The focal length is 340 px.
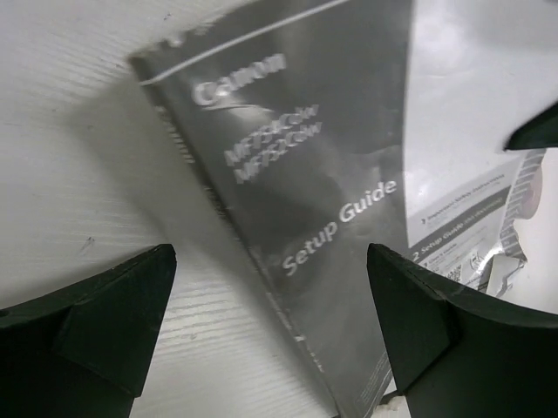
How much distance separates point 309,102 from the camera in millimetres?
126

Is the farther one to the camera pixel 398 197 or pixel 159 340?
pixel 398 197

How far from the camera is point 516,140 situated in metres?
0.182

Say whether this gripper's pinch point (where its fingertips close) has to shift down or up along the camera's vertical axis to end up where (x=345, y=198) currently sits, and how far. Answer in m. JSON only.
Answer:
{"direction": "up", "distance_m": 0.023}

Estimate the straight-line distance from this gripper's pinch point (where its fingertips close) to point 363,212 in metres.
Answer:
0.051

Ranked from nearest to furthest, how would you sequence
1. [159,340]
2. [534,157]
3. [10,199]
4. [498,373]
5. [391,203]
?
1. [498,373]
2. [10,199]
3. [159,340]
4. [391,203]
5. [534,157]

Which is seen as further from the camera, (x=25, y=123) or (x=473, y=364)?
(x=25, y=123)

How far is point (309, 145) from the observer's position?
0.130 m

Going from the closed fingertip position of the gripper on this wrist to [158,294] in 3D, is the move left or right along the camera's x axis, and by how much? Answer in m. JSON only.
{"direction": "left", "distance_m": 0.042}

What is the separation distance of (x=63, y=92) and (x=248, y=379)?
0.159m

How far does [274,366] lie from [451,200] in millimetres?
139

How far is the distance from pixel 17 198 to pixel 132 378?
7.3 cm

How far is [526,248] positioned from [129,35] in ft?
1.708

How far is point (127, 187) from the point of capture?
139 millimetres

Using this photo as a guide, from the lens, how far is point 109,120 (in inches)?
5.26

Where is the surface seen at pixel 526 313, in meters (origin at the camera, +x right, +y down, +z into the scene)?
(0.052, 0.021, 0.072)

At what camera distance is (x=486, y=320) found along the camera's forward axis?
2.54 inches

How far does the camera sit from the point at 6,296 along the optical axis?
0.384ft

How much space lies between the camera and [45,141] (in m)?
0.121

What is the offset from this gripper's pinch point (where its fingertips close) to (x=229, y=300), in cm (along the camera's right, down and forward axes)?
(-2.0, 2.7, 2.3)

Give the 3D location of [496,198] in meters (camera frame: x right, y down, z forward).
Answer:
(0.138, -0.010, 0.217)

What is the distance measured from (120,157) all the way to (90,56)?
3.9cm

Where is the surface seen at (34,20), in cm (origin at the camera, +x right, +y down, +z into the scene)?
(-8.5, -6.7, 11.7)

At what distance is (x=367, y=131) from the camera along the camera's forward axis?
0.460ft

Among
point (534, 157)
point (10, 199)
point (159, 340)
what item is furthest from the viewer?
point (534, 157)

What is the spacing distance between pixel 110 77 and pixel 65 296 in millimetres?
87

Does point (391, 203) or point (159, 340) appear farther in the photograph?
point (391, 203)
